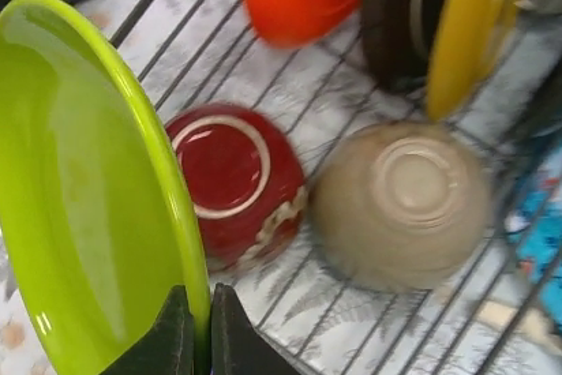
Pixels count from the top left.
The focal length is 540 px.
[request] the tan bowl, width
(Unit: cm) Answer in JSON.
[reply] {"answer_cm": 9.8}
[request] What's the z-distance of the tan bowl from the camera in cm? Answer in JSON.
[reply] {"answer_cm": 29.7}
